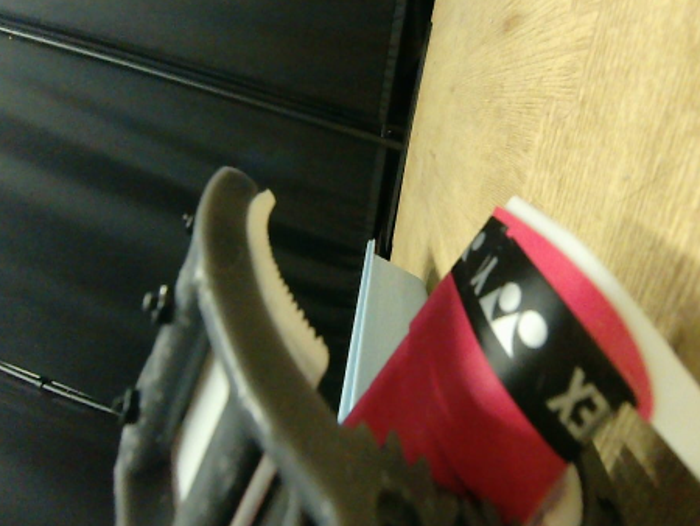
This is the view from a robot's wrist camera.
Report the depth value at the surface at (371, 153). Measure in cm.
63.9 cm.

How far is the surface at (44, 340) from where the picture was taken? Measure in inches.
30.2 in.

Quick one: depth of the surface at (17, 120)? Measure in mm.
675 mm.

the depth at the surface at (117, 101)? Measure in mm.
646 mm.

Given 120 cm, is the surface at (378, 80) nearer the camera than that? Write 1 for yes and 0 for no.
1

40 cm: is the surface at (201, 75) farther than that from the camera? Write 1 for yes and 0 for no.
1

